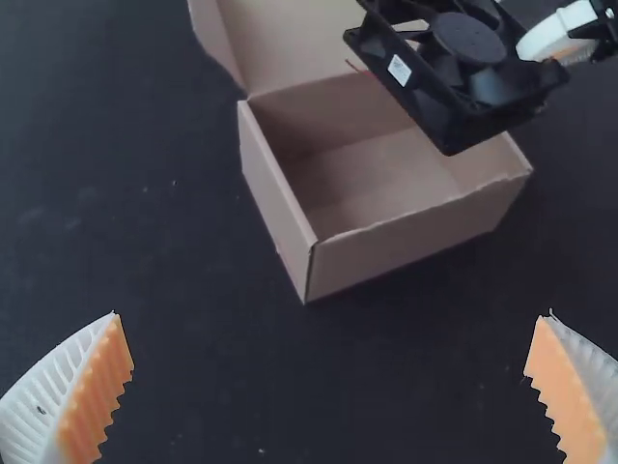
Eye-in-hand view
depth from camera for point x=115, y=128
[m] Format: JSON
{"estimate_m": 0.446}
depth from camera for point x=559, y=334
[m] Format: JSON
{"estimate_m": 0.110}
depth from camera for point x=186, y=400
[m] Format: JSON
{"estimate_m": 0.337}
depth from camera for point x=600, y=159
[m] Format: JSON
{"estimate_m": 0.494}
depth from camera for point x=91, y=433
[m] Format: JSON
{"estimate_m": 0.096}
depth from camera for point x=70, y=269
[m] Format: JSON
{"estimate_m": 0.373}
